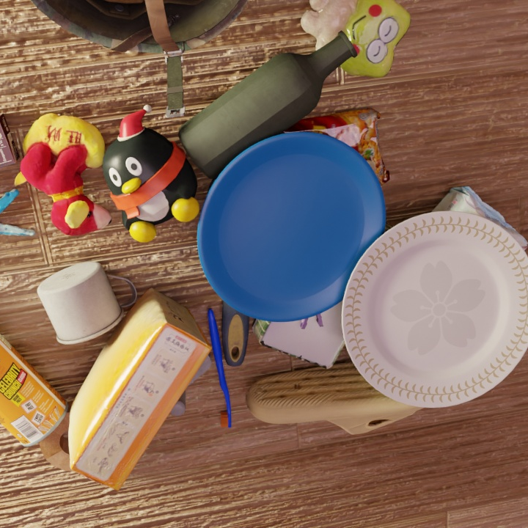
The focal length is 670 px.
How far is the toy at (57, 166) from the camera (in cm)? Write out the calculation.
Edge pixels: (63, 115), (64, 234)
Real size: about 13.3 cm
Size in the image = sqrt((64 - 63)^2 + (234 - 115)^2) = 119 px
Distance = focal length * real size / size in the image = 670 * 13.3 / 119 = 74.9 cm
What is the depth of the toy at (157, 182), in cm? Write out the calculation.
Edge pixels: (131, 113), (186, 222)
Real size: about 13.5 cm
Size in the image = sqrt((186 - 131)^2 + (222 - 113)^2) = 122 px
Distance = focal length * real size / size in the image = 670 * 13.5 / 122 = 74.1 cm
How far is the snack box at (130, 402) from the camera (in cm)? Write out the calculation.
Edge pixels: (184, 307), (74, 471)
Real size: about 23.1 cm
Size in the image = sqrt((184 - 74)^2 + (471 - 307)^2) = 197 px
Distance = focal length * real size / size in the image = 670 * 23.1 / 197 = 78.6 cm
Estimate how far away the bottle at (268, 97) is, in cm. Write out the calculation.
Edge pixels: (190, 159), (350, 40)
Real size: about 21.7 cm
Size in the image = sqrt((350 - 190)^2 + (159 - 40)^2) = 199 px
Distance = focal length * real size / size in the image = 670 * 21.7 / 199 = 73.1 cm
